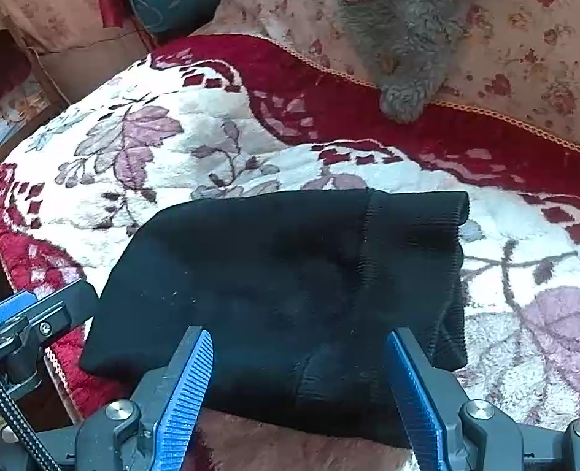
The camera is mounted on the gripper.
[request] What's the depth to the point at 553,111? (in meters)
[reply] 0.314
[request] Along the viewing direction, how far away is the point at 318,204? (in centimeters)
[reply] 21.5
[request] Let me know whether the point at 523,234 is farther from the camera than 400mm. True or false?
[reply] False
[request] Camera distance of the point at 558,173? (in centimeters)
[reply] 29.5
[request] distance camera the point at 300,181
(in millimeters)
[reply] 391
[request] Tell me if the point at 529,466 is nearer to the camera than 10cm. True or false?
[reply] True
